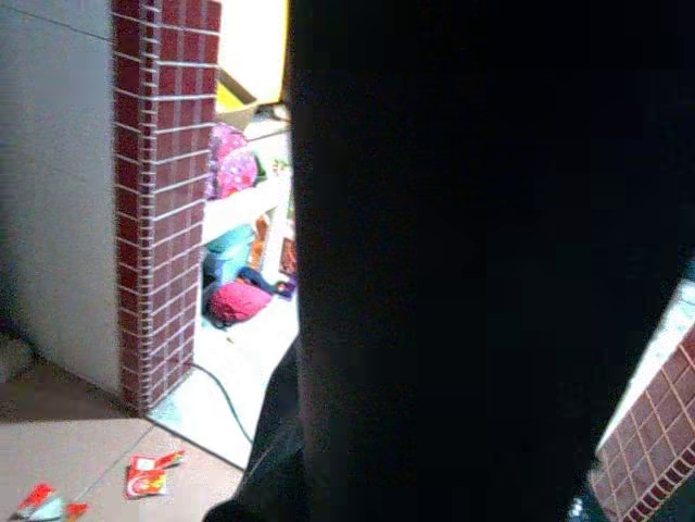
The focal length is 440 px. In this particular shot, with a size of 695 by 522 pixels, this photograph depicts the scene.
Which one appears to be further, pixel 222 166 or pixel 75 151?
pixel 222 166

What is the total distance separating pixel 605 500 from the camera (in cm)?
72.2

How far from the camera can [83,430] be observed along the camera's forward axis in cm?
86.6

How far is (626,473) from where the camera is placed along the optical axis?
2.297 feet

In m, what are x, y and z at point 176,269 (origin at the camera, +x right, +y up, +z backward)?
(-0.326, -0.028, -0.849)

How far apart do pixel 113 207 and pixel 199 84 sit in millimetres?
247

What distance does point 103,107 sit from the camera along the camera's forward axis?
0.652 m

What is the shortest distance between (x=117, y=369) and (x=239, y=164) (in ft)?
1.706

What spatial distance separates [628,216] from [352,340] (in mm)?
35

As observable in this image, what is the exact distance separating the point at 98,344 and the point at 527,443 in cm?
100.4

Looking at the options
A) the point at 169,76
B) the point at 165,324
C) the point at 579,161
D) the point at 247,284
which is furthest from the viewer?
the point at 247,284

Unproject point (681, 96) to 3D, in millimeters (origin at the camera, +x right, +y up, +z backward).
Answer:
(34, 16, -44)

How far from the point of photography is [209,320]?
4.038 feet

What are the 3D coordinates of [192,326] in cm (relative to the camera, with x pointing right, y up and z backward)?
(-34.3, -16.2, -98.8)

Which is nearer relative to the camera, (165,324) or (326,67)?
(326,67)

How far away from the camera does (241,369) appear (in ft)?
3.615

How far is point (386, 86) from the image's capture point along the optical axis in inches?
1.82

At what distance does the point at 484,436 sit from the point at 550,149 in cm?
3.6

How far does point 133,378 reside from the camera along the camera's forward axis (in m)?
0.885

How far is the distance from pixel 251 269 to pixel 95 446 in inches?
26.54

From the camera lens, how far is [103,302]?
0.837 m

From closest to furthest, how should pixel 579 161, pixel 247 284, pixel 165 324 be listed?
pixel 579 161 < pixel 165 324 < pixel 247 284

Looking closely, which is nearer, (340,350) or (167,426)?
(340,350)
